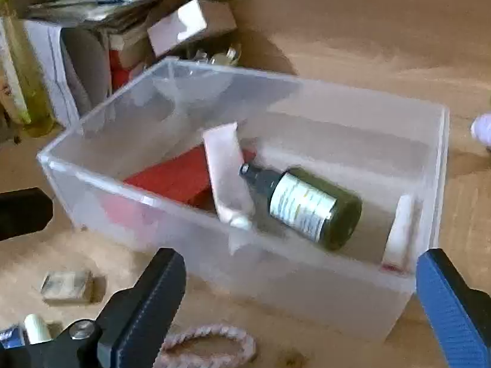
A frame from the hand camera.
(1) What's the camera depth reading for the dark bottle seen at column 306, row 202? I need it in inches. Roughly is fine.
Solution: 9
(2) 1 inch of clearance, enough for the dark bottle seen at column 306, row 202?
Solution: no
